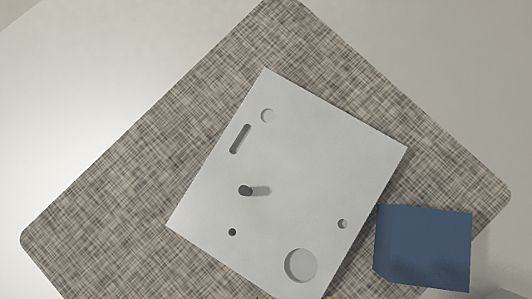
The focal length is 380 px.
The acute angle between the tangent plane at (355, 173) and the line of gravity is 90 degrees.
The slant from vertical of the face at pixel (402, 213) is 90 degrees.
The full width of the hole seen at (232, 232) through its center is 0.6 cm.
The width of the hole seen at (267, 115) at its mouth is 1.2 cm.
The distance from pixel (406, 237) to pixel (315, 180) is 7.3 cm.
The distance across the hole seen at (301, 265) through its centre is 2.4 cm.
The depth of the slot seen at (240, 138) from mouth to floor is 0.7 cm.
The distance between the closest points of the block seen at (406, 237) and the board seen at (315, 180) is 0.5 cm.
